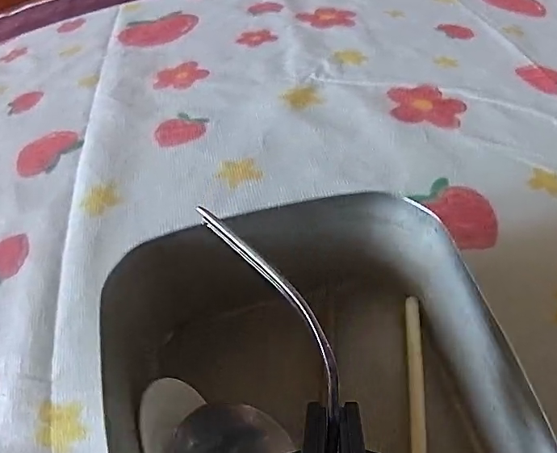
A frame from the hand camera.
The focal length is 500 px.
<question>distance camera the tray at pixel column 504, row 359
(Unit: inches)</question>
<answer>5 in</answer>
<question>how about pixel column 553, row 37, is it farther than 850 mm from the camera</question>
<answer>No</answer>
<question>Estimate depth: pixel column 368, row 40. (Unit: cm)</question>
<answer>40 cm</answer>
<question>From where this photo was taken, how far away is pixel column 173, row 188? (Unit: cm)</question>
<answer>28 cm</answer>
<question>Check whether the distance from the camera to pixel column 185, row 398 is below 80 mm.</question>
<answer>No</answer>
